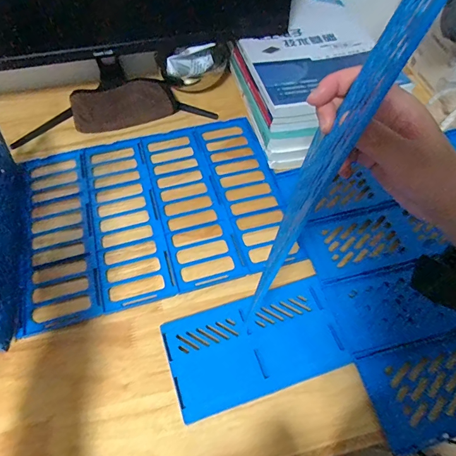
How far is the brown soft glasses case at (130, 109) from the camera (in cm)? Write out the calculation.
Edges: (72, 116), (175, 97)
Real size: about 15.5 cm
Apparent size = sqrt((175 - 72)^2 + (116 - 97)^2) = 105 px
Focal length: about 380 px
Depth = focal length * real size / apparent size = 380 * 15.5 / 105 = 56.1 cm
